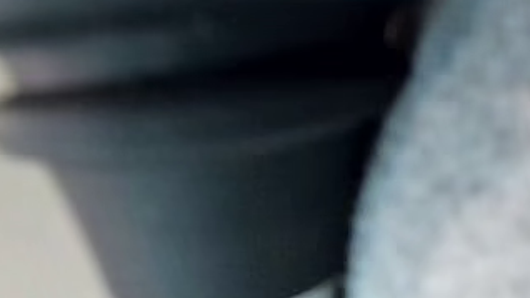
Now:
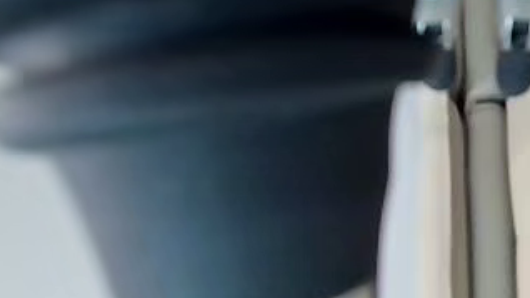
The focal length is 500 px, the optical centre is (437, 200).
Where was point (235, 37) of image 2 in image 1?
on the gripper
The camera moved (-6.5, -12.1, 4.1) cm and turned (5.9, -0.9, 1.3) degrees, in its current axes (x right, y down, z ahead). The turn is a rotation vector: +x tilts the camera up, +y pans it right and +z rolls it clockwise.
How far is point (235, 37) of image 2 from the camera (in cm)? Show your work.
Same point in image 1: it moves with the camera, so can't triangulate
Depth by eye ~ 6.5 cm
